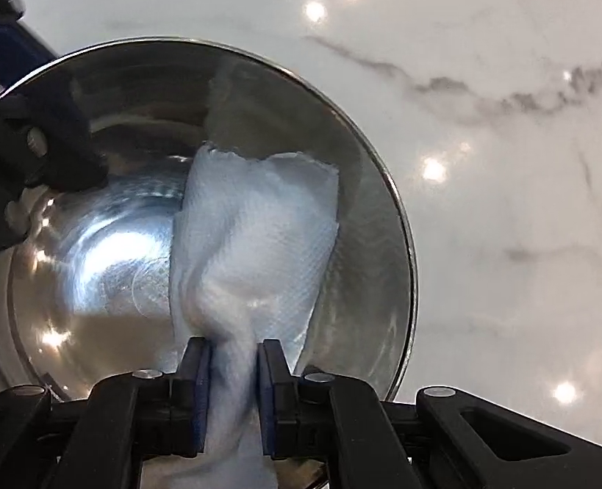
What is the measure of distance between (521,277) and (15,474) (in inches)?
12.30

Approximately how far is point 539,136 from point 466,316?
0.140 m

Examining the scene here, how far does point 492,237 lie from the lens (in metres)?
0.323

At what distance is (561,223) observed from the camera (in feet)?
1.108

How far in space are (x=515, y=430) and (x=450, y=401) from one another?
0.64 inches

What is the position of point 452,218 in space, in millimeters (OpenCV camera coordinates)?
(90, -15, 319)

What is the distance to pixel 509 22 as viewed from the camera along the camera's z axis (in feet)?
1.219

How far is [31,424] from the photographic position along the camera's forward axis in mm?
73

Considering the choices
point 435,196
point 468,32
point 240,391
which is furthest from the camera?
point 468,32

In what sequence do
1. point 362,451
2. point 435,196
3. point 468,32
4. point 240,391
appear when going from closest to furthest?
1. point 362,451
2. point 240,391
3. point 435,196
4. point 468,32

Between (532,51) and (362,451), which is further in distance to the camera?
(532,51)

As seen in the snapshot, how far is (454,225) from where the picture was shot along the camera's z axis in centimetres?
31.8

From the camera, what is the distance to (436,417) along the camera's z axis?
0.083 metres

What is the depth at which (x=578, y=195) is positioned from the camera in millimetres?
346

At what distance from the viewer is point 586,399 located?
1.037ft

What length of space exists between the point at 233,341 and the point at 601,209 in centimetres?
31.9

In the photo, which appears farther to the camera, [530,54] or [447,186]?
[530,54]

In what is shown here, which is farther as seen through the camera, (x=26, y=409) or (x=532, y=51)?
(x=532, y=51)

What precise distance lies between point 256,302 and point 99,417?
0.066 m

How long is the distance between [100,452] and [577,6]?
18.67 inches

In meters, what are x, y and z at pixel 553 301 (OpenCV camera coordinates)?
(0.161, 0.037, 0.324)

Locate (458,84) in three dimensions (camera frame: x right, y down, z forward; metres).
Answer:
(0.106, -0.104, 0.346)

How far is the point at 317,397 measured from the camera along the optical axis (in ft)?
0.332
